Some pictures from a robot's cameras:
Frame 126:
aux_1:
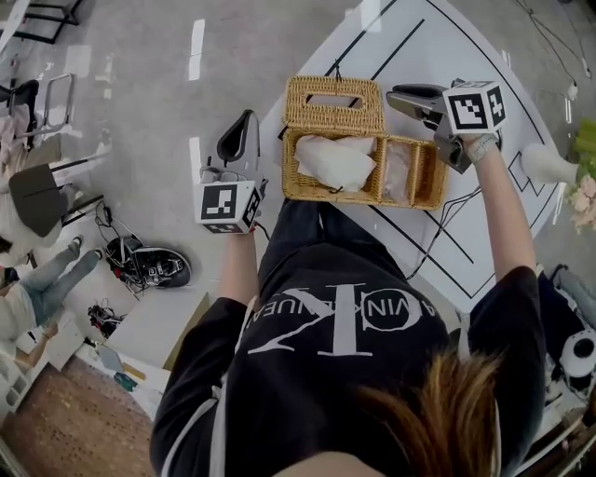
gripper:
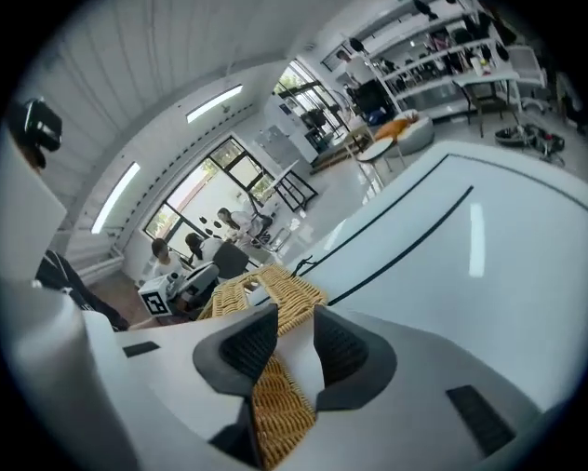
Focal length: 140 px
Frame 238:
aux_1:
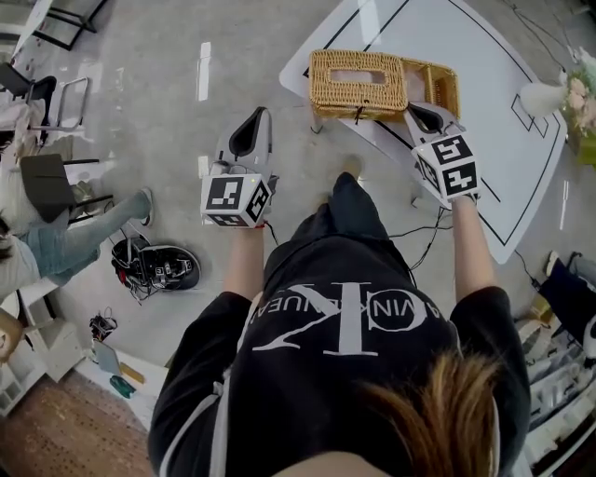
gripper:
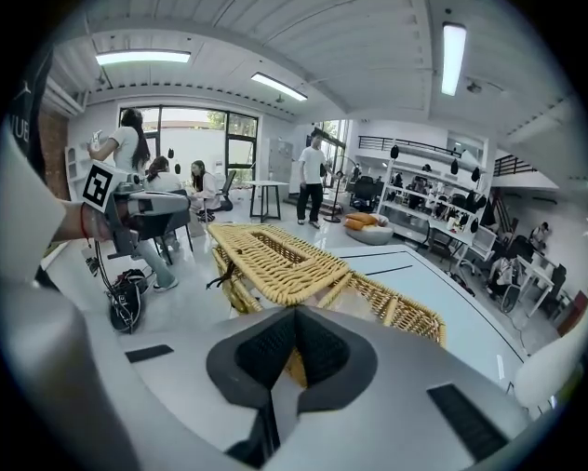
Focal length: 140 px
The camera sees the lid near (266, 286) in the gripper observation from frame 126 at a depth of 0.21 meters.
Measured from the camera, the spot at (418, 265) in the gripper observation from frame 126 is 0.12 meters away.
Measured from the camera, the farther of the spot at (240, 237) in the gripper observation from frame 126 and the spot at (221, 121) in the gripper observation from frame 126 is the spot at (221, 121) in the gripper observation from frame 126.
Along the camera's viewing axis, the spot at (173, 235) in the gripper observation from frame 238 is 1.56 meters out.
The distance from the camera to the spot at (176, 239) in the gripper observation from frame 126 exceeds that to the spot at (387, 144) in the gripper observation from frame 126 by 2.06 meters.
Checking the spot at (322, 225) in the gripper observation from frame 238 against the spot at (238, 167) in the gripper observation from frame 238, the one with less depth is the spot at (322, 225) in the gripper observation from frame 238.
